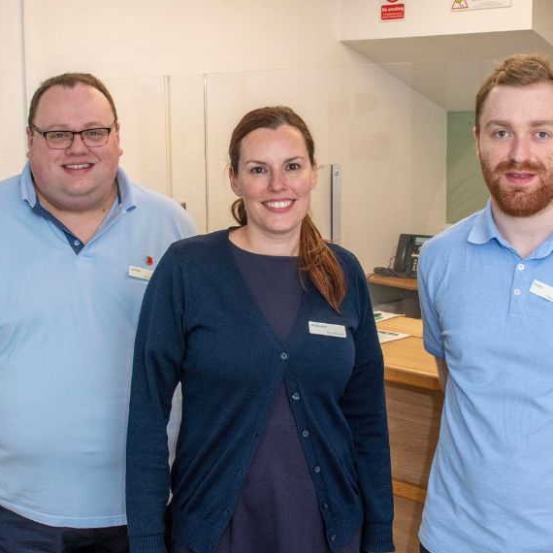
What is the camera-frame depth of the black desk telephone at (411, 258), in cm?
405.1
